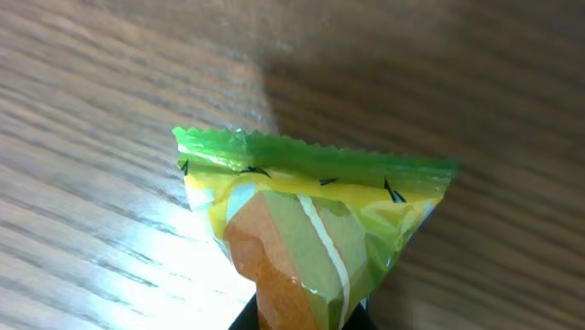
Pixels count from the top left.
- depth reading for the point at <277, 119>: 113mm
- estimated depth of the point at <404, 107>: 109mm
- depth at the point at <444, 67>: 107mm
